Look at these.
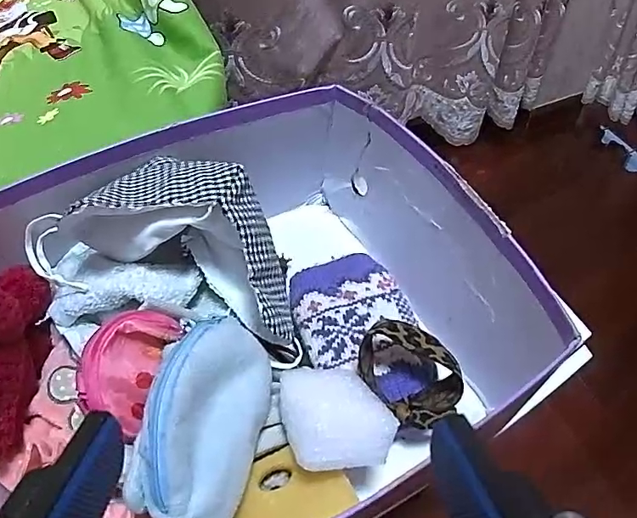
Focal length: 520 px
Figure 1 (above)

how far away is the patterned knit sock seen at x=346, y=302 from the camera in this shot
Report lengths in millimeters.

343 mm

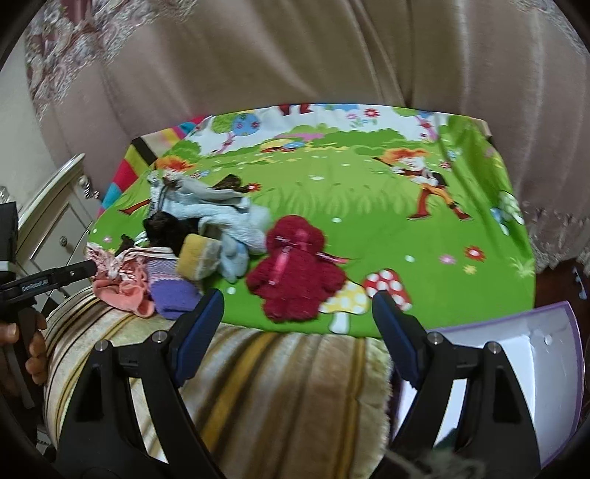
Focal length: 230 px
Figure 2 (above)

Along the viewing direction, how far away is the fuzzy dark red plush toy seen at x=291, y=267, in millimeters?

236 mm

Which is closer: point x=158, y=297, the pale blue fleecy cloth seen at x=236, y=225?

point x=158, y=297

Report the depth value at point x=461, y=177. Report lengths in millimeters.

357 mm

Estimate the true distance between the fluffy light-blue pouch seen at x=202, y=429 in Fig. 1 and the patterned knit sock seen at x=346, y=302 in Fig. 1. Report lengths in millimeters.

143 mm

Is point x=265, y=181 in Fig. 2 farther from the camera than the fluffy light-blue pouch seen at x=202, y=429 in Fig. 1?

yes

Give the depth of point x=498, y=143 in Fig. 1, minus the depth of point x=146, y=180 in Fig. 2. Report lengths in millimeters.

887 mm

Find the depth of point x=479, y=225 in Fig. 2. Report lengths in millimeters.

278 mm

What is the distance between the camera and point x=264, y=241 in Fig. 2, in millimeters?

292 mm

